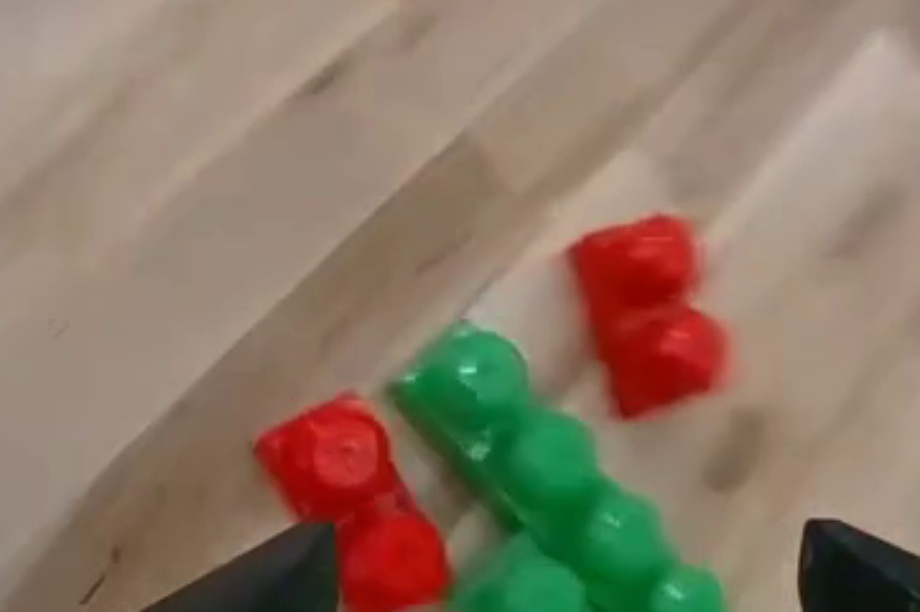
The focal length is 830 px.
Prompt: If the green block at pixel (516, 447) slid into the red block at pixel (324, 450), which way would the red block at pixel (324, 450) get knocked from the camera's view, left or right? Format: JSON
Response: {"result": "left"}

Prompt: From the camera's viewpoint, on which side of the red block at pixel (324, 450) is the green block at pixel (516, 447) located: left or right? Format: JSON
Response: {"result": "right"}

